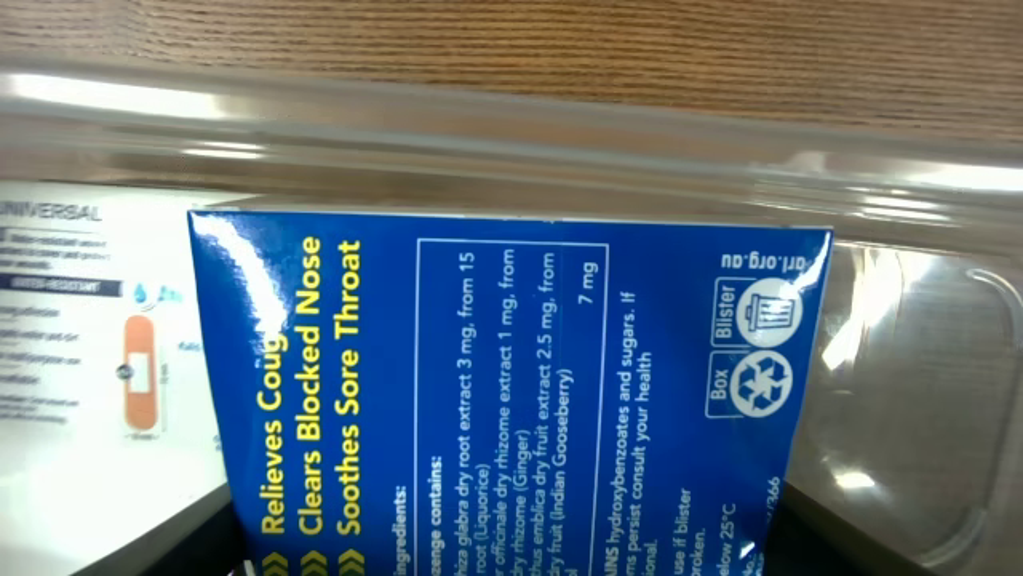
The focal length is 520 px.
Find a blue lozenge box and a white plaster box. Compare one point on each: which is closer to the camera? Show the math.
Blue lozenge box: pixel (512, 384), depth ≈ 6.5 cm
White plaster box: pixel (80, 320), depth ≈ 9.8 cm
Comparison: 6.5 < 9.8
Closer: blue lozenge box
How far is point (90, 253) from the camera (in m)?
0.097
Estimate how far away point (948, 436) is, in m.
0.168
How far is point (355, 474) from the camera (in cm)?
6.6
